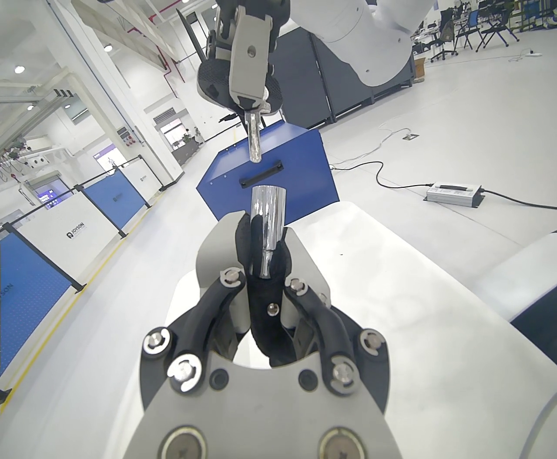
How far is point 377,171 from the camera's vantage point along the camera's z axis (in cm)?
190.4

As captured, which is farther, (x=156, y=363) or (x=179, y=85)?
(x=179, y=85)

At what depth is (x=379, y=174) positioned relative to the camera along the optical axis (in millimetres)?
1845

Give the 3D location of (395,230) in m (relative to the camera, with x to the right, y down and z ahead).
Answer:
(0.795, -0.017, 1.262)

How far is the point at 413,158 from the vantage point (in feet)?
5.93

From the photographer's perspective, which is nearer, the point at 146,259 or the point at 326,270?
the point at 326,270

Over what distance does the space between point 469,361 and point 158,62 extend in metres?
8.42

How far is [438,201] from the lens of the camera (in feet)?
4.18

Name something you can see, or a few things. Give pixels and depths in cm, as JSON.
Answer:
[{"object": "key", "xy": [254, 141], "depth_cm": 13.4}, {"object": "lock", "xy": [268, 205], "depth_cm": 11.4}, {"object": "cabinet", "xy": [300, 173], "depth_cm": 64.7}]

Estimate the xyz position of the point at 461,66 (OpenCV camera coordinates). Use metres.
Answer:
(3.572, -3.052, 3.389)

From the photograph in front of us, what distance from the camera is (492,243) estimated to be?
91.4 centimetres

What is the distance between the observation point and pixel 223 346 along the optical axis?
8.0cm

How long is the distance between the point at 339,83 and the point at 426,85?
1.49m

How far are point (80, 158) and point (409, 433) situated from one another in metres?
7.29

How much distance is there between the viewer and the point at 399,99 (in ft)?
11.01

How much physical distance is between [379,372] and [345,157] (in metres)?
2.75

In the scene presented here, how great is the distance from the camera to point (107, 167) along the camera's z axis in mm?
5373

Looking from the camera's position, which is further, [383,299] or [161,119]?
[161,119]
